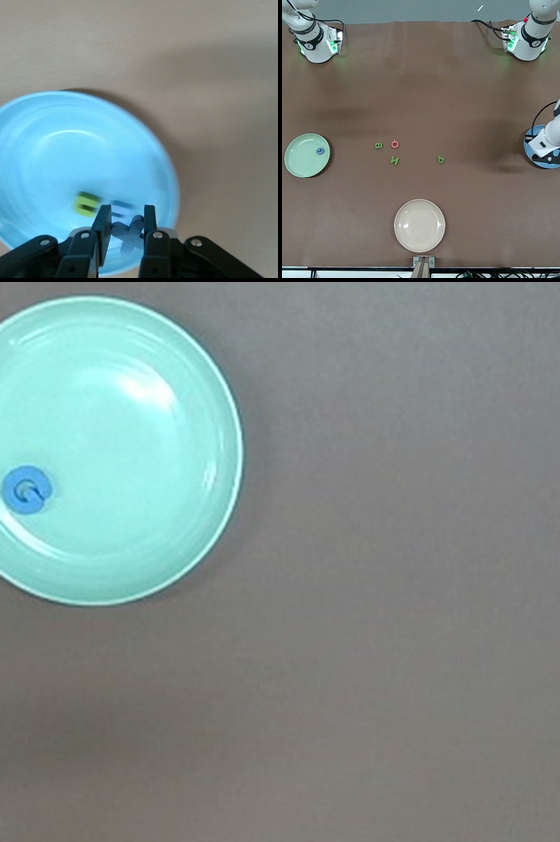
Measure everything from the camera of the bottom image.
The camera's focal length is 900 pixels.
camera-to-point at 147,619 distance: 24.3 inches
the pale green plate located at 121,403 distance from viewpoint: 23.3 inches
distance from camera to the point at 126,436: 23.4 inches
camera depth of the point at 52,763: 24.7 inches
the point at 507,487 z distance from camera: 24.6 inches
the pale green plate located at 121,403 to the point at 52,763 straight line: 10.2 inches
the point at 170,345 distance from lens: 22.8 inches
